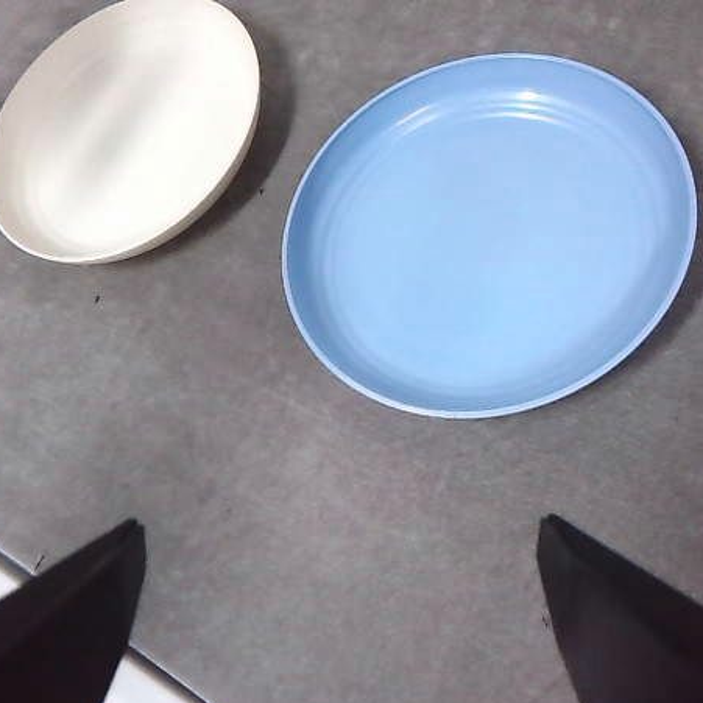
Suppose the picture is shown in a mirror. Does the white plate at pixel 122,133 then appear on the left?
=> No.
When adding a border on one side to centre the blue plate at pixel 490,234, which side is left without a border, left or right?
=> Left.
